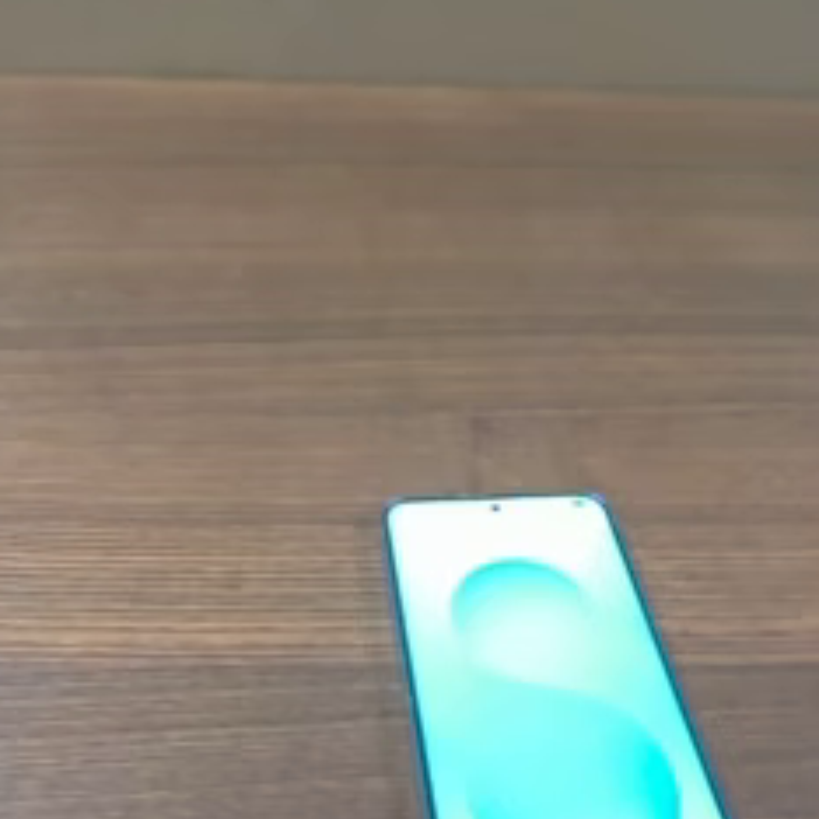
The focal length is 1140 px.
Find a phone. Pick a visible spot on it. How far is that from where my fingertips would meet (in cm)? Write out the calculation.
Where the fingertips would meet: at (345, 652), depth ≈ 9.5 cm
Phone: at (568, 775), depth ≈ 27.1 cm
Ahead = object depth - fingertip depth = 27.1 - 9.5 = 17.6 cm
Right of the fingertips ≈ 5.2 cm
Down from the fingertips ≈ 9.2 cm
Distance = √(ahead² + right² + down²) = √(17.6² + 5.2² + 9.2²) = 20.5 cm
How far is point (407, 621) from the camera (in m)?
0.308
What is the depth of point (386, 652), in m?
0.305
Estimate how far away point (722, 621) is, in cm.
32.0
